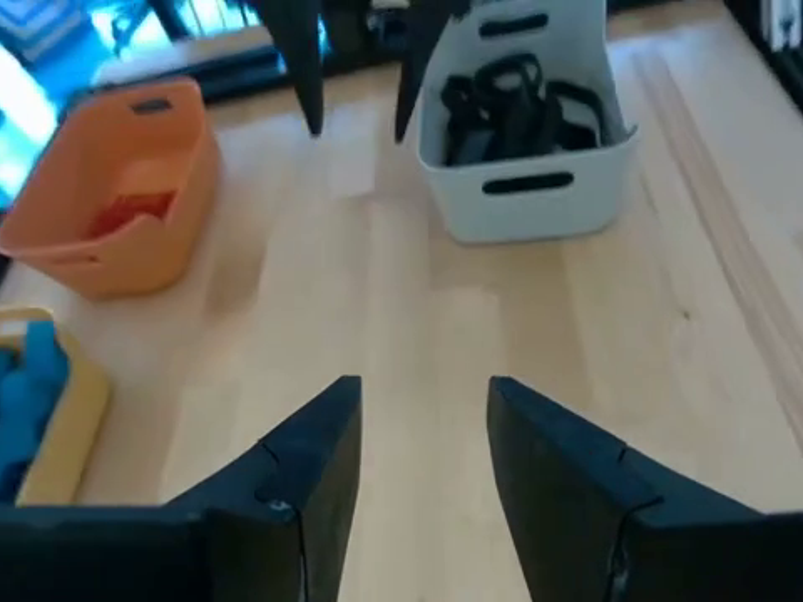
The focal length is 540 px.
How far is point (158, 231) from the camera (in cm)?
42.3
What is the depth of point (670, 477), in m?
0.07
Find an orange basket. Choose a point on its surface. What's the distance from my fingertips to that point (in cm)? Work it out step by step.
Where the fingertips would meet: pixel (429, 401), depth ≈ 11.0 cm
Orange basket: pixel (131, 158), depth ≈ 56.8 cm
Ahead = object depth - fingertip depth = 56.8 - 11.0 = 45.8 cm
Right of the fingertips ≈ -27.1 cm
Down from the fingertips ≈ -17.6 cm
Distance = √(ahead² + right² + down²) = √(45.8² + (-27.1)² + (-17.6)²) = 56.1 cm
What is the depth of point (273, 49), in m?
0.61
